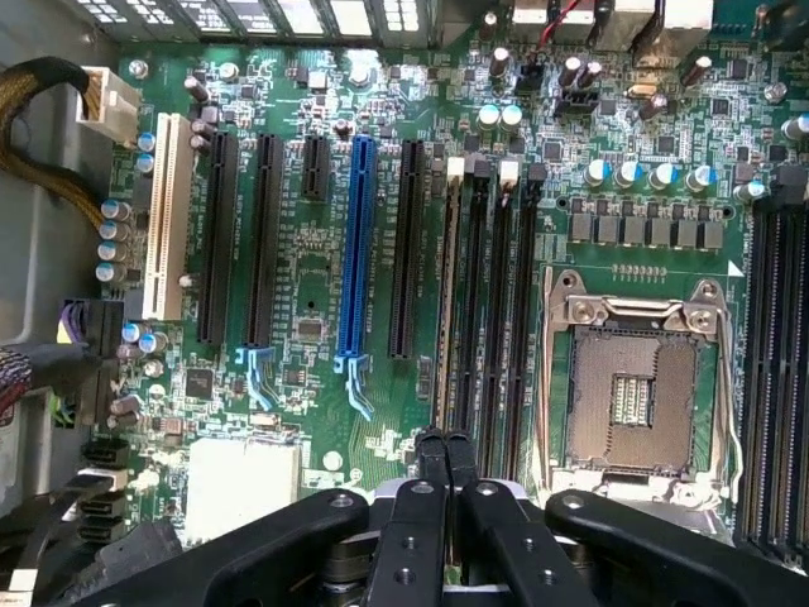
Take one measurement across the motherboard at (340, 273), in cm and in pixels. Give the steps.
Actual size ≈ 27.4 cm
Edges: (98, 275), (765, 271)
Apparent size = √((765 - 98)² + (275 - 271)²) = 667 px
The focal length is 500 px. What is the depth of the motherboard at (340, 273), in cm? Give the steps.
Distance from the camera = focal length · actual size / apparent size = 500 · 27.4 / 667 = 20.5 cm
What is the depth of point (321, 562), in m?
0.10
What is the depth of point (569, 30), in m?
0.20
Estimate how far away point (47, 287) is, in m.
0.20
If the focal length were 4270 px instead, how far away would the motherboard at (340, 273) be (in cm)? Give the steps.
Distance from the camera = focal length · actual size / apparent size = 4270 · 27.4 / 667 = 175.4 cm
